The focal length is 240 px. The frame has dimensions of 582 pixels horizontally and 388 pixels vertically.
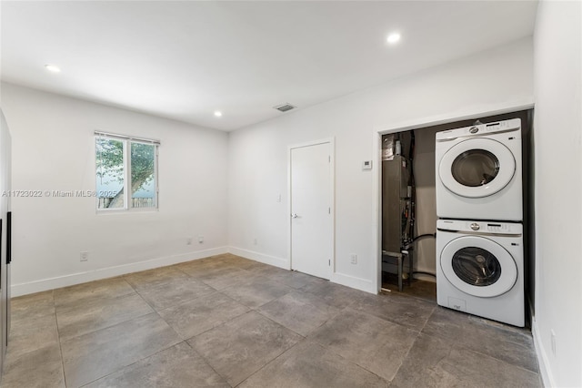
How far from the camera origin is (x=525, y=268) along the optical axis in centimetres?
252

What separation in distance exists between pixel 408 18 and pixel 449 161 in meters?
1.40

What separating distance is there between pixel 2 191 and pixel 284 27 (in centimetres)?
234

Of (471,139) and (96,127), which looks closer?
(471,139)

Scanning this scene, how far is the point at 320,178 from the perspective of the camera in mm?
3607

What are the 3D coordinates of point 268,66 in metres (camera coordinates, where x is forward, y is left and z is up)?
(2.59, 0.24, 1.39)

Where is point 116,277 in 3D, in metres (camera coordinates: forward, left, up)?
(3.65, 2.67, -1.28)

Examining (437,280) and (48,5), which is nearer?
(48,5)

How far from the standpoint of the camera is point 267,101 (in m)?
3.53

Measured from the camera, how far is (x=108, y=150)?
374 centimetres

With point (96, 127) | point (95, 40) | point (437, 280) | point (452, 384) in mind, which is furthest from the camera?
point (96, 127)

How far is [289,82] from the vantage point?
2.95 metres

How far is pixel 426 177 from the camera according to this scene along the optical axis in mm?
3648

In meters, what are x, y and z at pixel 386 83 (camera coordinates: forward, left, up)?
(2.94, -1.17, 1.36)

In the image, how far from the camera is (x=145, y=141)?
4055 millimetres

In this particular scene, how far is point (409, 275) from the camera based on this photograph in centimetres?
339

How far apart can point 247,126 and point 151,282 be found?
317 cm

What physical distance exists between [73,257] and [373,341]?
13.2 ft

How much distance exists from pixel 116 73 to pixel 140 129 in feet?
4.76

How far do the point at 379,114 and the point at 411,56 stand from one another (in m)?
0.71

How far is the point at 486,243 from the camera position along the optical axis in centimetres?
226

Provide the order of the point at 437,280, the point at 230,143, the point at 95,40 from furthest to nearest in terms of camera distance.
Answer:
the point at 230,143
the point at 437,280
the point at 95,40
